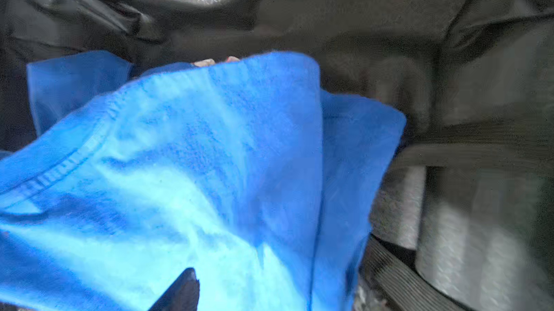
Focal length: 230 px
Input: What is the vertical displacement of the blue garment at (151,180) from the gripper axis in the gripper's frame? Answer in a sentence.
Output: From the hand camera's perspective, the blue garment at (151,180) is offset from the gripper centerline by 2.0 centimetres up.
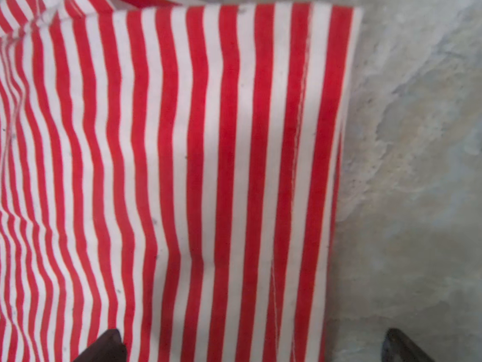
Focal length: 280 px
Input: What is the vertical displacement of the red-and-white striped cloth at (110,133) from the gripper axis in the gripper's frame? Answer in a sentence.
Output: From the hand camera's perspective, the red-and-white striped cloth at (110,133) is offset from the gripper centerline by 5.4 centimetres up.
